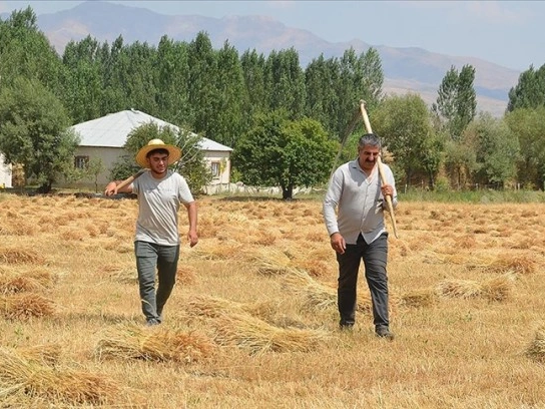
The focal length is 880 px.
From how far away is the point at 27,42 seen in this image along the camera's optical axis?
59.6 m

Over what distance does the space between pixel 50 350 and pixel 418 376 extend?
9.21 feet

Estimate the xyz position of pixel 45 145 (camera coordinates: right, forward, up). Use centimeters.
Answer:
(-1308, 5109, 338)

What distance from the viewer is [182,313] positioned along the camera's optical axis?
30.1ft

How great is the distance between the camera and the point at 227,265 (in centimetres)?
1473

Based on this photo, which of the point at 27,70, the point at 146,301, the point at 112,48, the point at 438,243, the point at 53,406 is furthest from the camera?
the point at 112,48

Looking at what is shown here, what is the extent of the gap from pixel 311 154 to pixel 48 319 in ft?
144

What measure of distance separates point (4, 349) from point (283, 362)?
2.12 meters

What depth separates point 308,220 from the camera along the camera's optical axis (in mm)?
31059

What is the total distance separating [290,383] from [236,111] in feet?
189

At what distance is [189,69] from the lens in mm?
64011

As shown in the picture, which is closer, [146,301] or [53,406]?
[53,406]

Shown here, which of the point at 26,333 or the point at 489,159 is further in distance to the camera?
the point at 489,159

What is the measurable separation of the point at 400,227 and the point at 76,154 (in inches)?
1360

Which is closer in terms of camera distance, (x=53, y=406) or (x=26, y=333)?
(x=53, y=406)

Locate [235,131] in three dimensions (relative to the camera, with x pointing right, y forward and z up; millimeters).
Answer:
(-2632, 63567, 5233)

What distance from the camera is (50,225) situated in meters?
23.5

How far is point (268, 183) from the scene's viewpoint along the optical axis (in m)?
53.3

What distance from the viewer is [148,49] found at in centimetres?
7304

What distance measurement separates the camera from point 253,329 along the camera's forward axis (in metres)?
7.71

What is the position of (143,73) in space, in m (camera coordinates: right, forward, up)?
(-9.56, 65.71, 9.72)

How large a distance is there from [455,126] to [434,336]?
68827 mm

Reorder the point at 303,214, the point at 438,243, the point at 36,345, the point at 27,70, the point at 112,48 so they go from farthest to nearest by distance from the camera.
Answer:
the point at 112,48
the point at 27,70
the point at 303,214
the point at 438,243
the point at 36,345
